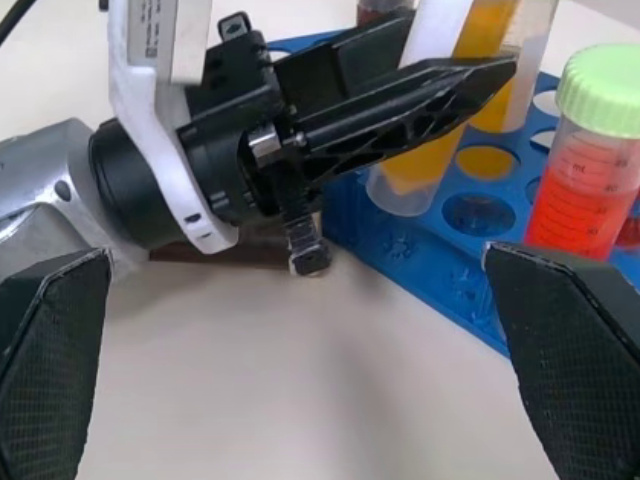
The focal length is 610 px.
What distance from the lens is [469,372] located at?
0.794ft

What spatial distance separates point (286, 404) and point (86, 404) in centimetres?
14.8

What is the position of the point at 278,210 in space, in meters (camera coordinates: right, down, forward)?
(-0.014, -0.010, 0.196)

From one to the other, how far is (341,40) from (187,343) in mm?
132

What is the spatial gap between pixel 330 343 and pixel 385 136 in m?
0.10

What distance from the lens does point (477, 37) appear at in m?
0.18

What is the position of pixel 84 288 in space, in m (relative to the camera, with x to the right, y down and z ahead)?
(-0.036, 0.007, 0.089)

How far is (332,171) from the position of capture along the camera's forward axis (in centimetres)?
19.2

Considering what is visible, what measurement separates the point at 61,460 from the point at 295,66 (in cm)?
17.8

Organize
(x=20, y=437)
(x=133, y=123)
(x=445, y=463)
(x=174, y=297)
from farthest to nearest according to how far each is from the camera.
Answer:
(x=174, y=297)
(x=445, y=463)
(x=133, y=123)
(x=20, y=437)

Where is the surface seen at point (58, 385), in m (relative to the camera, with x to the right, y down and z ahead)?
(-0.034, 0.019, 0.075)

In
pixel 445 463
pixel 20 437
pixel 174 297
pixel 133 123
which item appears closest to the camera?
pixel 20 437

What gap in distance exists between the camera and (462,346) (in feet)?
0.82

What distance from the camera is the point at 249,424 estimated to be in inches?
8.63

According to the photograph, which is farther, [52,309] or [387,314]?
[387,314]

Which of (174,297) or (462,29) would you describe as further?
(174,297)

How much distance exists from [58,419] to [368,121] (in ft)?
0.42

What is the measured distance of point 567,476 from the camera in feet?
0.27

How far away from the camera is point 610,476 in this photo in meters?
0.07

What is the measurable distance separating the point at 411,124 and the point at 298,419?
11.2 centimetres

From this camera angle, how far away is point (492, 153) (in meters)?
0.27

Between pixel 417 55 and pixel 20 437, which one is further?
pixel 417 55

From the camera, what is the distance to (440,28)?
0.18 meters
